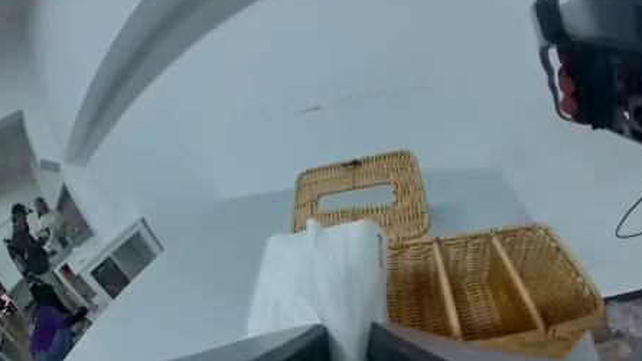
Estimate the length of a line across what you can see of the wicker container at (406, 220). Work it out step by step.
Actual size ≈ 17.5 cm
Edge pixels: (294, 217), (422, 191)
Apparent size = √((422 - 294)² + (217 - 191)²) = 131 px
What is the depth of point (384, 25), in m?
0.41
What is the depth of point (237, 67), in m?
0.54
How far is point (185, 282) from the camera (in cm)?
44.8
